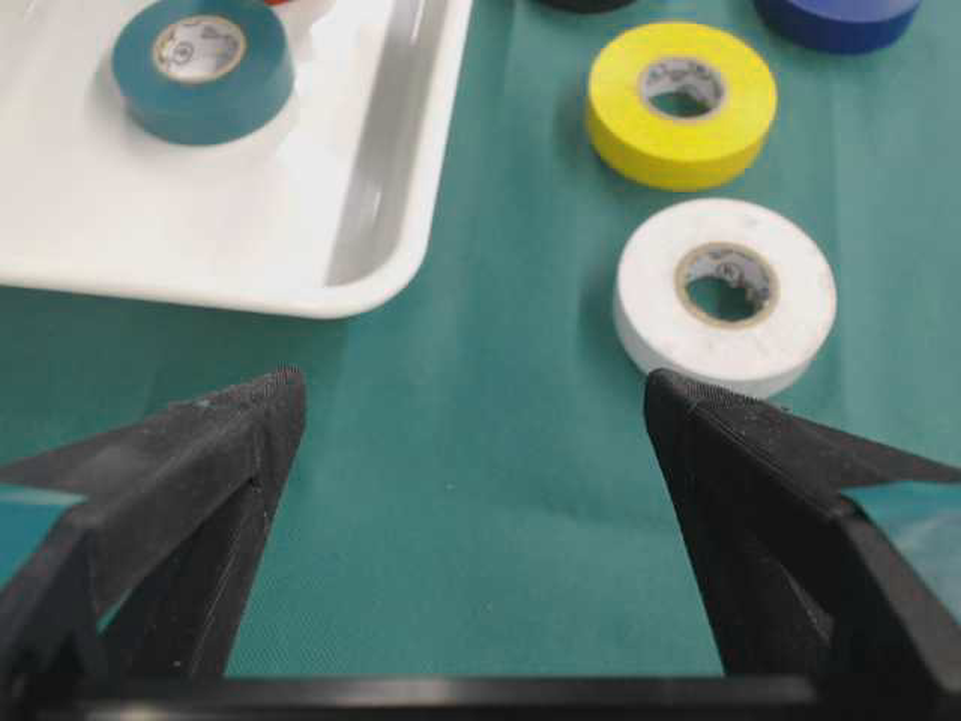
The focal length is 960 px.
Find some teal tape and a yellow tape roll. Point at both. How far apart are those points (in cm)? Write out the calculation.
Teal tape: at (201, 66), depth ≈ 40.2 cm
Yellow tape roll: at (665, 150), depth ≈ 37.4 cm
Offset across the image ≈ 19.5 cm
Depth offset = 40.2 - 37.4 = 2.8 cm
Straight-line distance = √(offset across the image² + depth offset²) = √(19.5² + 2.8²) = 19.7 cm
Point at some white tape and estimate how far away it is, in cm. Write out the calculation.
Pixel: (736, 241)
Edges: (618, 269), (834, 318)
Span in the image = √((834 - 618)² + (318 - 269)²) = 221 px
Actual span ≈ 7.7 cm
Depth = focal length × actual span / span in the image = 960 × 7.7 / 221 = 33.4 cm
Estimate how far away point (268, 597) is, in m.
0.307
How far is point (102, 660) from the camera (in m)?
0.097
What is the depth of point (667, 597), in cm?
30.7
